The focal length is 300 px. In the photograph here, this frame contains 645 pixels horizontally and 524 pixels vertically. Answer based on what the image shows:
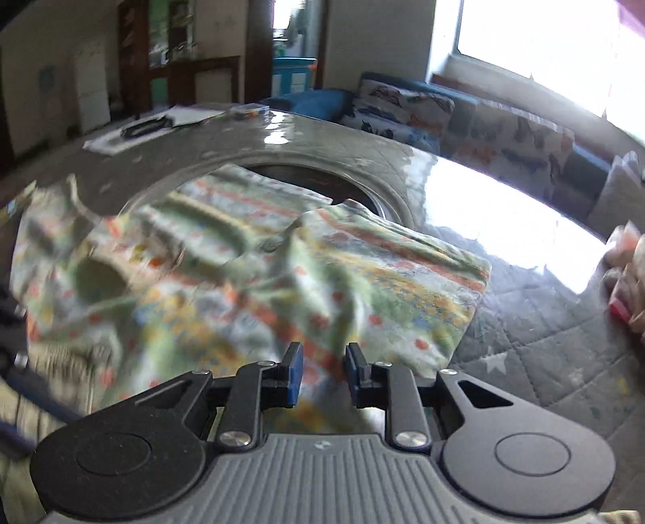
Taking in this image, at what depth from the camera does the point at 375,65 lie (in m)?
1.633

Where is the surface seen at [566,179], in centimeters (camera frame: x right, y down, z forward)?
(131.7, -54.4, 116.1)

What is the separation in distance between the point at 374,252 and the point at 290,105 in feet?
4.485

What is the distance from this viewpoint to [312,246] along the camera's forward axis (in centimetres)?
25.1

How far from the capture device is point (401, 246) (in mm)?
259

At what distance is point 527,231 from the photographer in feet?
1.072

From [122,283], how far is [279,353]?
0.131m

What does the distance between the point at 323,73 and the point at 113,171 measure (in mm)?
2055

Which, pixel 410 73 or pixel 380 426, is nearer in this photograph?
pixel 380 426

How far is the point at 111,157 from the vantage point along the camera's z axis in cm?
40.2

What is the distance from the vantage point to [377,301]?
8.09 inches

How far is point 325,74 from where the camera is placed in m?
1.847

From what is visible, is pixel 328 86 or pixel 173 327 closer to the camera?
pixel 173 327

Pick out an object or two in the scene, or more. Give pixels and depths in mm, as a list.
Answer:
- blue sofa (323, 103): 1470 mm

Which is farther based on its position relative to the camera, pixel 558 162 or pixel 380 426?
pixel 558 162

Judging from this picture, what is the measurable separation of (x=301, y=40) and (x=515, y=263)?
14.223 feet

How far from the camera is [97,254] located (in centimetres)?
20.2

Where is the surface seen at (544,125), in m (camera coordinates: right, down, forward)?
(1.188, -0.836, 1.126)
